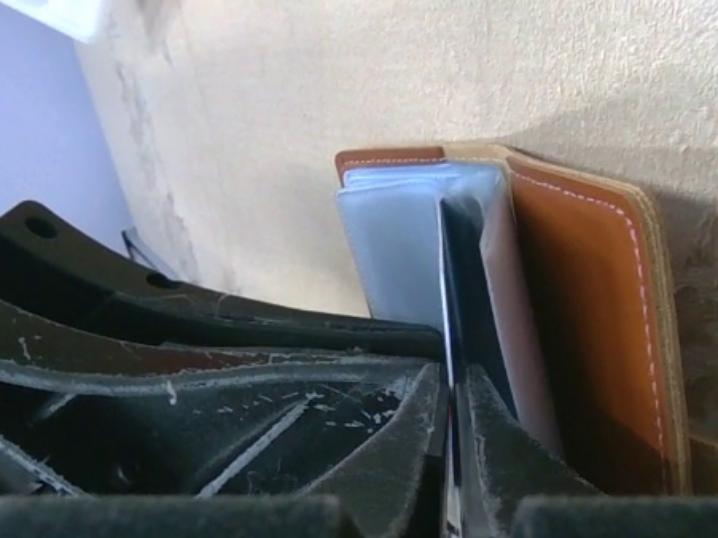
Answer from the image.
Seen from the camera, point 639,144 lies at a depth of 12cm.
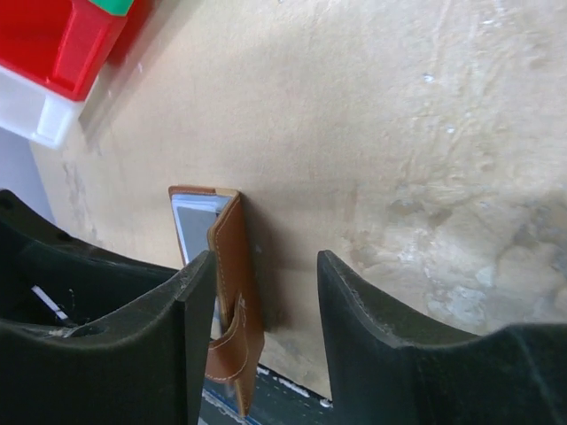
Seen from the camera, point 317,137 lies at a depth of 18cm.
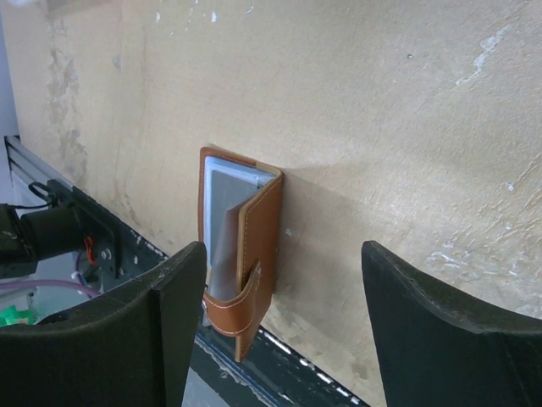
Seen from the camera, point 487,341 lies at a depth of 5cm.
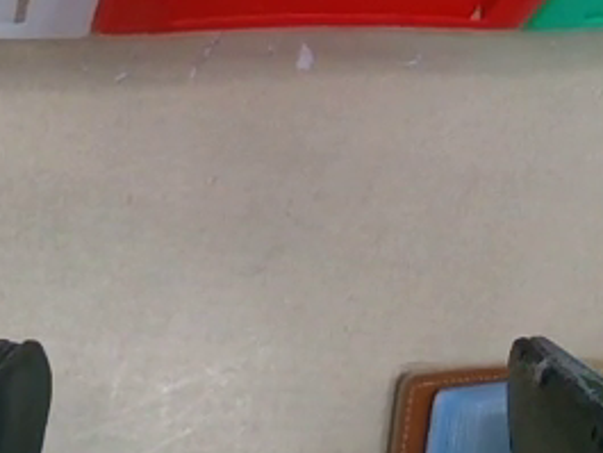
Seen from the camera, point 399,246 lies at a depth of 30cm.
